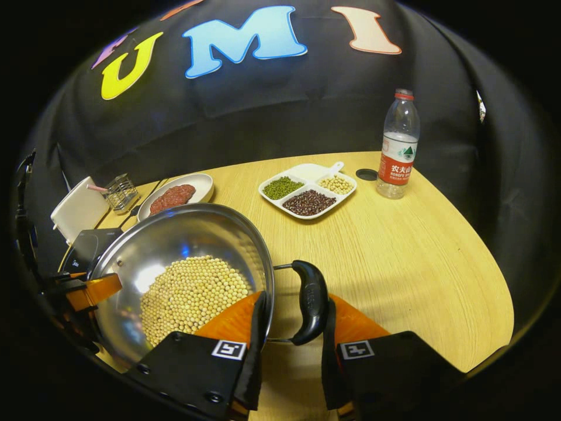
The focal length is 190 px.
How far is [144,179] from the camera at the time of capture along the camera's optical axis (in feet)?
2.036

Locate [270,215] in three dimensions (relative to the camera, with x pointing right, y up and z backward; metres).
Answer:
(-0.017, -0.010, -0.333)

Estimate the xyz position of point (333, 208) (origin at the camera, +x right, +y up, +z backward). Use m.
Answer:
(0.093, 0.004, -0.320)

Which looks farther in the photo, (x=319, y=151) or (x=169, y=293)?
(x=319, y=151)

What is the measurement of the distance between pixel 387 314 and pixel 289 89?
0.580m

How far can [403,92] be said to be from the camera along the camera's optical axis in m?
0.194

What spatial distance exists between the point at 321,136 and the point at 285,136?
10.6 centimetres

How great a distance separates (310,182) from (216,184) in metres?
0.257

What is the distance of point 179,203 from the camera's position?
391mm

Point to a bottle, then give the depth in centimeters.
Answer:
(398, 146), 24.7 centimeters

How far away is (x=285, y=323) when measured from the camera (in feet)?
0.556

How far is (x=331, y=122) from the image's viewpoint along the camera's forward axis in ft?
1.562

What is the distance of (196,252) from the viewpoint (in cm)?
25.0

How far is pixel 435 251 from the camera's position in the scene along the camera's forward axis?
19.8 centimetres

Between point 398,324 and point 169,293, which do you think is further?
point 169,293

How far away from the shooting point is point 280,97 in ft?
1.429

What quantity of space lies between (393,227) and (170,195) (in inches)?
18.74

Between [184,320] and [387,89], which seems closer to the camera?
[184,320]
